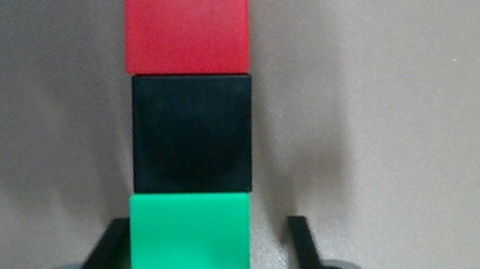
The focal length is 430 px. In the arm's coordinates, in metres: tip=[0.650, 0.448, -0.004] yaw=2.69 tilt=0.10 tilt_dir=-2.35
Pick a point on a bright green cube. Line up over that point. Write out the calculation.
Bright green cube: pixel (188, 238)
Going straight down, the gripper lands at: (209, 236)
Offset right in the picture ~ -0.005 m
Offset up in the picture ~ 0.017 m
Picture right, in the arm's axes = (cos(yaw), sin(yaw)) = (cos(2.69), sin(2.69)) = (-0.900, 0.436)
Picture up, in the arm's axes = (-sin(yaw), cos(yaw)) = (-0.436, -0.900)
Move = offset right * picture right + offset up * picture up = -0.005 * (-0.900, 0.436) + 0.017 * (-0.436, -0.900) = (-0.003, -0.017) m
Goal = tip + move = (0.650, 0.448) + (-0.003, -0.017) = (0.647, 0.431) m
Length of the move = sqrt((-0.003)**2 + (-0.017)**2) = 0.017 m
Lined up already (within 0.02 m)? 0.017 < 0.02, so yes
